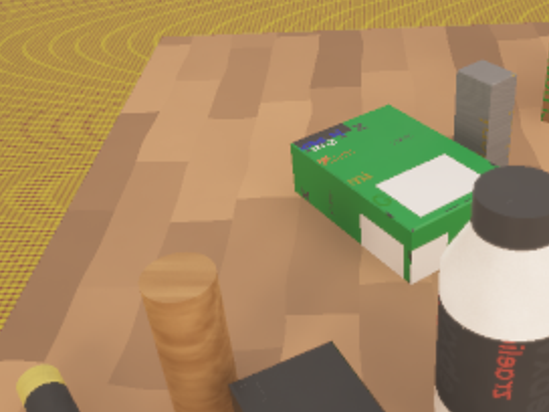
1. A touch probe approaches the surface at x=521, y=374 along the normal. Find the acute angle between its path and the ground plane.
0 deg
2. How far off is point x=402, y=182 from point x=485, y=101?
0.075 m
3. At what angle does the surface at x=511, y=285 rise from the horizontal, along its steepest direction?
61 deg
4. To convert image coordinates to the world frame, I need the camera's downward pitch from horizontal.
35 deg
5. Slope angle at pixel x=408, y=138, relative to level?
0 deg
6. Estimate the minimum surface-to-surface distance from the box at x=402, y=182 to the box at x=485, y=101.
0.023 m
